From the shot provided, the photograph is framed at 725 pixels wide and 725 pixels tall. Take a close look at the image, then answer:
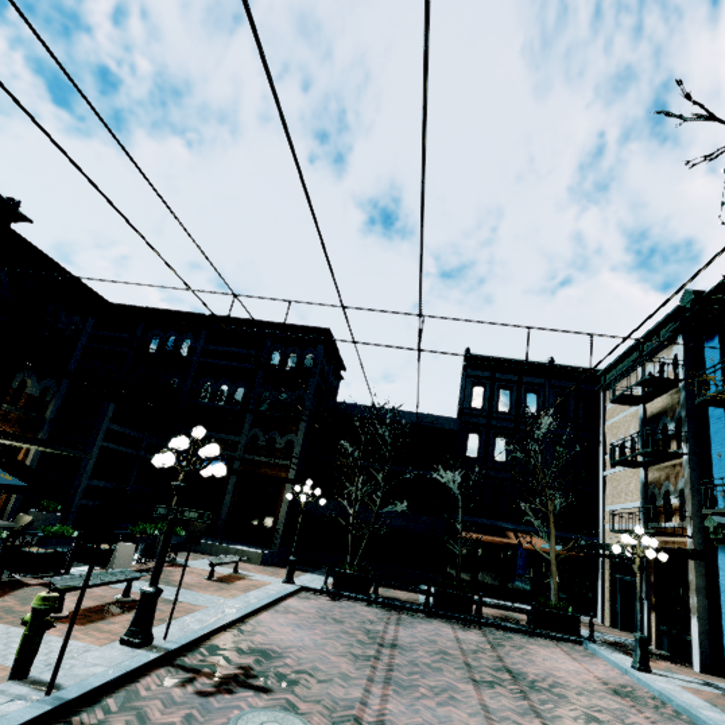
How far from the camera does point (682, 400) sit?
14.7 meters

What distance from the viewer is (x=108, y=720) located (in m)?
4.87

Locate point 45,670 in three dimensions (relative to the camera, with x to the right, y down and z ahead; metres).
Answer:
(-4.14, 4.06, 5.56)

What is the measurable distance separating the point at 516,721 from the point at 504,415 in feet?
65.8

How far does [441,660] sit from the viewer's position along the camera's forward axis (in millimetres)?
9214

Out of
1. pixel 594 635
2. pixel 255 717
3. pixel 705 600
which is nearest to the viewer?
pixel 255 717

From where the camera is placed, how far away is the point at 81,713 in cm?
494

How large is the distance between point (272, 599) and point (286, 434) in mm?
11418

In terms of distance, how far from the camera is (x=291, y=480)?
71.3 ft

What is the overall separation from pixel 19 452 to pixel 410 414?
58.3ft

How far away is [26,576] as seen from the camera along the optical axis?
1002 cm

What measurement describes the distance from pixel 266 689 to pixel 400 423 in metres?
19.1

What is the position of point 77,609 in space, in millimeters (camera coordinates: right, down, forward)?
(-3481, 3067, 5245)

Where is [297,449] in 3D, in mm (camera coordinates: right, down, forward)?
(-3368, 4710, 22477)

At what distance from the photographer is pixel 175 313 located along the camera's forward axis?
26.5m

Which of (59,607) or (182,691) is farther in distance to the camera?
(59,607)

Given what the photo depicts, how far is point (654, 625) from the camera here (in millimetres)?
14385

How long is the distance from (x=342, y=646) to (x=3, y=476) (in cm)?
862

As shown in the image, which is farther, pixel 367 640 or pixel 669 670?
pixel 669 670

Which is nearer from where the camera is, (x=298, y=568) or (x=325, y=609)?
(x=325, y=609)

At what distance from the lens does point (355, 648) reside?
29.8 ft

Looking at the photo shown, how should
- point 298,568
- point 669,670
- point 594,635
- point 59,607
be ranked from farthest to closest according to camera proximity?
1. point 298,568
2. point 594,635
3. point 669,670
4. point 59,607

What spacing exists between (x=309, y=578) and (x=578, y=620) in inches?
393
